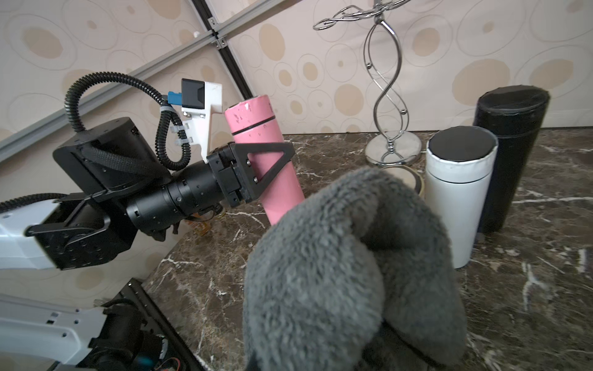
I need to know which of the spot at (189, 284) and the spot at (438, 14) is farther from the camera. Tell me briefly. Farther: the spot at (189, 284)
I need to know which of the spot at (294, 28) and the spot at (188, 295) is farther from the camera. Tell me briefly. Farther: the spot at (294, 28)
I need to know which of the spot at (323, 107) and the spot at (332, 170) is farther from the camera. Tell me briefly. Farther: the spot at (323, 107)
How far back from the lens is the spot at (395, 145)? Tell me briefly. Around 574mm.
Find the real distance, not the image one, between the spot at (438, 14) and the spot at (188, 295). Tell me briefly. 850mm or so.
